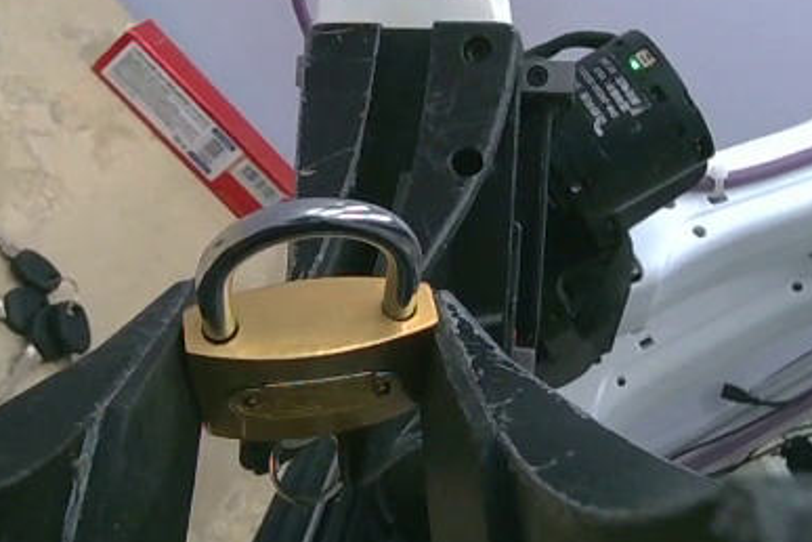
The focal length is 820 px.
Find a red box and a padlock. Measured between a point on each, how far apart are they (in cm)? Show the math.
Red box: at (143, 66), depth ≈ 62.9 cm
Padlock: at (307, 358), depth ≈ 11.3 cm
Offset in the image plane ≈ 19.3 cm
Depth offset = 62.9 - 11.3 = 51.6 cm
Total distance = sqrt(offset in the image plane^2 + depth offset^2) = sqrt(19.3^2 + 51.6^2) = 55.1 cm
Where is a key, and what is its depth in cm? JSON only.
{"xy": [32, 269], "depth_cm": 43.9}
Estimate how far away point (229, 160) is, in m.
0.65
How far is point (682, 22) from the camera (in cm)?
70.5
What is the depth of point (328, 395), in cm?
11.9
